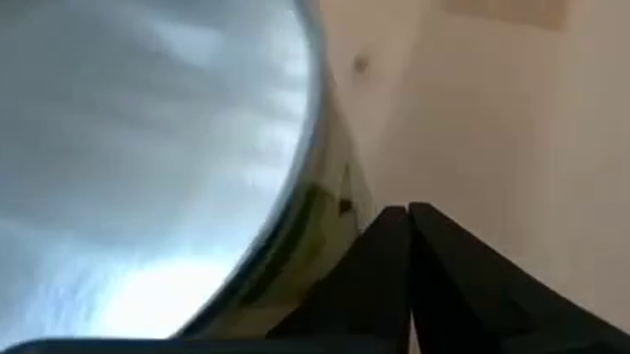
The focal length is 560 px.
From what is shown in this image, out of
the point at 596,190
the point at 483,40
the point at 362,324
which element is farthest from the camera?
the point at 483,40

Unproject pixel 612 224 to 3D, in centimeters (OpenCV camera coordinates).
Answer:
(7.1, 1.2, 12.9)

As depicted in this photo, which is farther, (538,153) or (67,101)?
(538,153)

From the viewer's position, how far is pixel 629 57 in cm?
14.3

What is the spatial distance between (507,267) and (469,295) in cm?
1.1

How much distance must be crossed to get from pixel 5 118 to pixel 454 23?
116 millimetres

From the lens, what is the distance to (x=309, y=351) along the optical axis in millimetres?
36

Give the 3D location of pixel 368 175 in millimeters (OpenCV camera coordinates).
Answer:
(14, -1, 146)

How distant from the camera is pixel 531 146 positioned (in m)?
0.140

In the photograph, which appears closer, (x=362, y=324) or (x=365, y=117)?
(x=362, y=324)

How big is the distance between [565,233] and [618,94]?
4.1cm

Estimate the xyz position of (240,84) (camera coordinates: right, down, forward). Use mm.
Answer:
(-13, -16, 96)

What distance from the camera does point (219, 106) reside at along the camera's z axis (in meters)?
0.095

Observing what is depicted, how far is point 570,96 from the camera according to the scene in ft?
0.466

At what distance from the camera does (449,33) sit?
0.511 ft

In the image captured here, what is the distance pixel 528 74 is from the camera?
0.481 ft

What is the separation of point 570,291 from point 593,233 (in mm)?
15

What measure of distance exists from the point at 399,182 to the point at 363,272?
7.0 cm

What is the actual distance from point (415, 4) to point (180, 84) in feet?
0.297

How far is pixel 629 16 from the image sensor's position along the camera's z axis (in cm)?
14.7

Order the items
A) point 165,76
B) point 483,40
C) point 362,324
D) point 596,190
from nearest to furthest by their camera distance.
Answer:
1. point 362,324
2. point 165,76
3. point 596,190
4. point 483,40

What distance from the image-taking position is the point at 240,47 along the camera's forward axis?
0.098 metres
